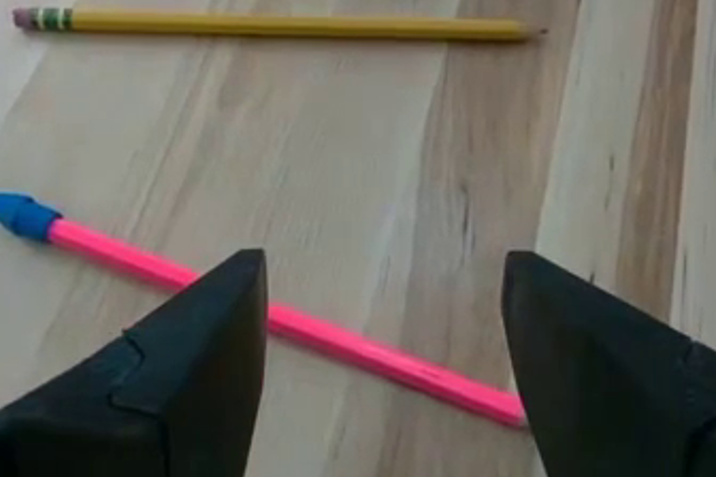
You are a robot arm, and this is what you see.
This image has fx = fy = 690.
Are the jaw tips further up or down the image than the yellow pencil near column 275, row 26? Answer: In the image, the jaw tips appear further down.
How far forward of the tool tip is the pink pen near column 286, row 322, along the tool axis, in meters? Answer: The pink pen near column 286, row 322 is 0.075 m ahead.
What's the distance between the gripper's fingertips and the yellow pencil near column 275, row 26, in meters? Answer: 0.156 m from the fingertips.
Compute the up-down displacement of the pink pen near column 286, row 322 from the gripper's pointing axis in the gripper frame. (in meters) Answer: Nudge it 0.054 m down.
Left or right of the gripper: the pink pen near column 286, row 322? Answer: Should be left.
